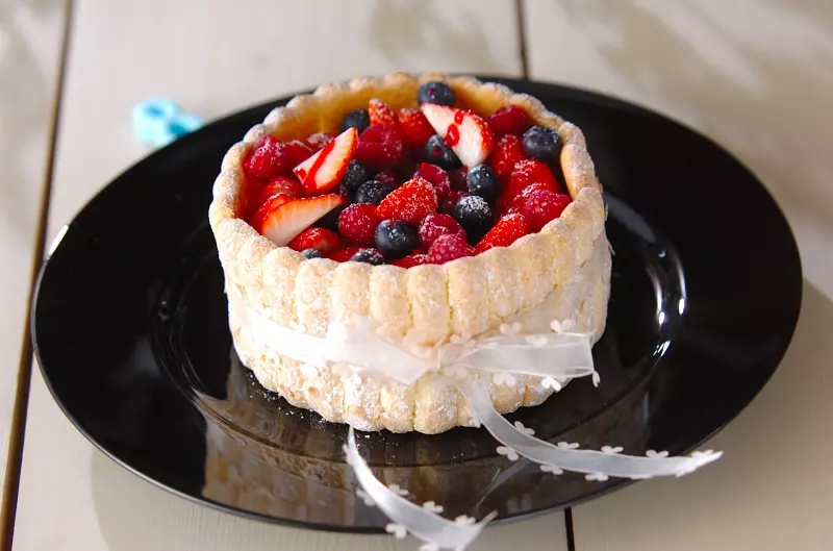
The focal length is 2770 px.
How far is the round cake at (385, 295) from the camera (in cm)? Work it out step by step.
Opposite edges: (217, 255), (610, 255)
True size ≈ 15.6 cm
Size in pixels = 610 - 217 = 393 px
Distance from the camera = focal length · true size / size in pixels = 2770 · 15.6 / 393 = 110.0 cm
